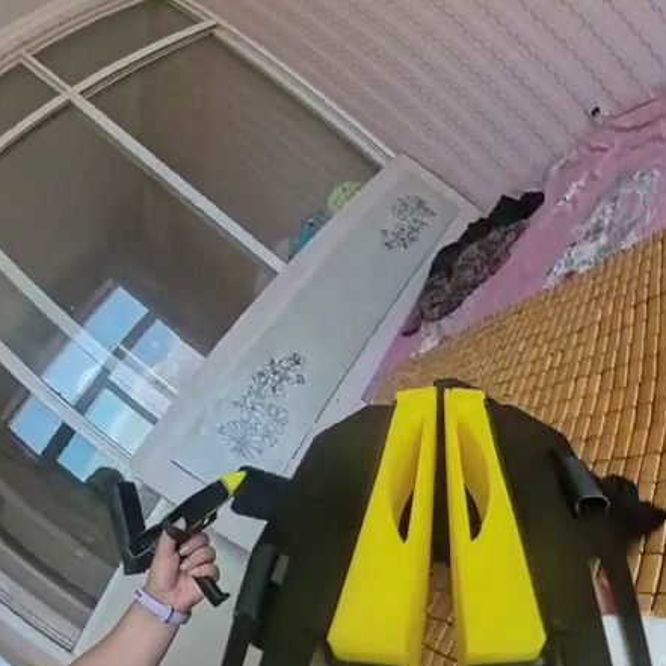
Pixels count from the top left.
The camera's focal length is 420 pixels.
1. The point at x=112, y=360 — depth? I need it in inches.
58.0 in.
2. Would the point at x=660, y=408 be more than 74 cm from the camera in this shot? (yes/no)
No.
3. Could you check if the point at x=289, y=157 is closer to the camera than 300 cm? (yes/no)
Yes.
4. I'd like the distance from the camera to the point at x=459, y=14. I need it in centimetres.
124.4 cm.
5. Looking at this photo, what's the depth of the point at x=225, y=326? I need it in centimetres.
165.0 cm.
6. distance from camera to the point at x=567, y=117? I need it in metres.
1.275 m.
